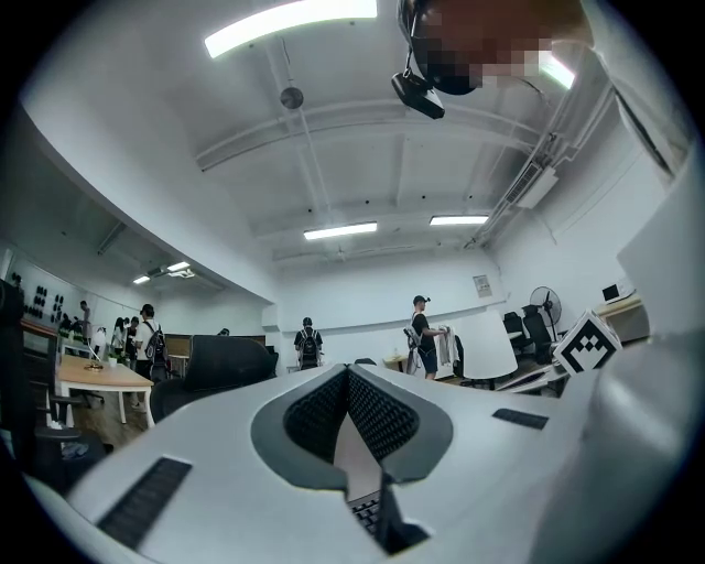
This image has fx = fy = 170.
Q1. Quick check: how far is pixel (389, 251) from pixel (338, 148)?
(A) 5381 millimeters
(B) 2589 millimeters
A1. B

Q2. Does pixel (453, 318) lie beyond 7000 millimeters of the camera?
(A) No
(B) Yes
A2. A

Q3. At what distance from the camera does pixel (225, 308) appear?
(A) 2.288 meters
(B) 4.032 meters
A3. B

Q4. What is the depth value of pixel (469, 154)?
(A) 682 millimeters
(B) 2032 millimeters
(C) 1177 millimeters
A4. B

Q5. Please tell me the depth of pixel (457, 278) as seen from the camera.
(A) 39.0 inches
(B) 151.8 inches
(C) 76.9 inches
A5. B

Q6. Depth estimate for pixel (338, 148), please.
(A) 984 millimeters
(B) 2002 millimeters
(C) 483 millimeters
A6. B

